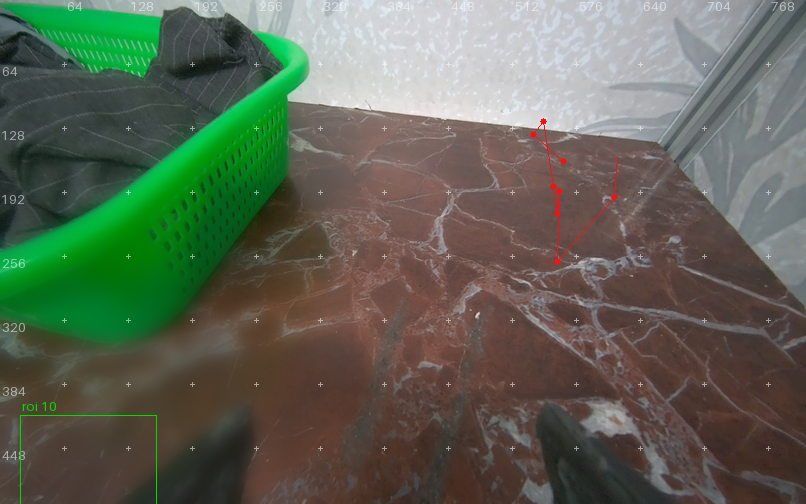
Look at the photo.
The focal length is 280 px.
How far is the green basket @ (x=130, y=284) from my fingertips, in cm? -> 14.4 cm
